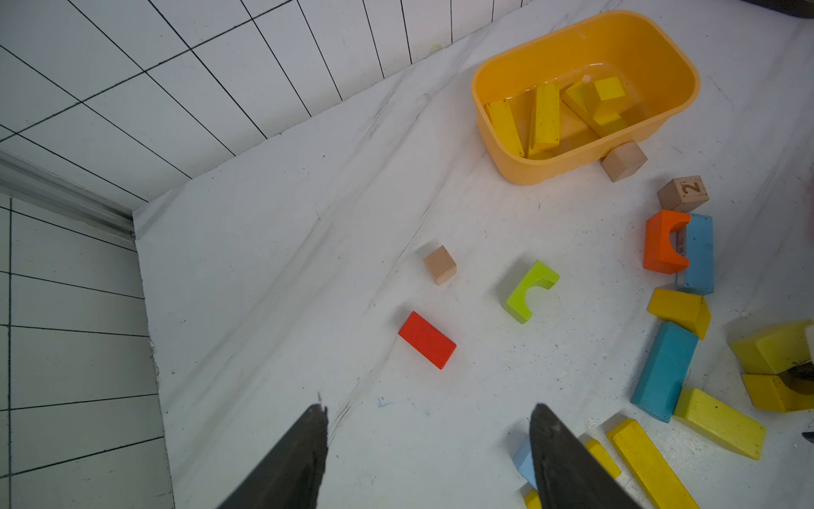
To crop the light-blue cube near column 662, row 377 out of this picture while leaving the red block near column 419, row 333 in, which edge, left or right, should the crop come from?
Right

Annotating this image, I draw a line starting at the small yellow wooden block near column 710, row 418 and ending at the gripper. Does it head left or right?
Left

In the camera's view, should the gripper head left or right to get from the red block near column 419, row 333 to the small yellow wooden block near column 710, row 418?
Right

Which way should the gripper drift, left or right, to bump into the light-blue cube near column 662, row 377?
Right

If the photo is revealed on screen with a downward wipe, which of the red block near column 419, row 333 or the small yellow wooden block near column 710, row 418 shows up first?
The red block

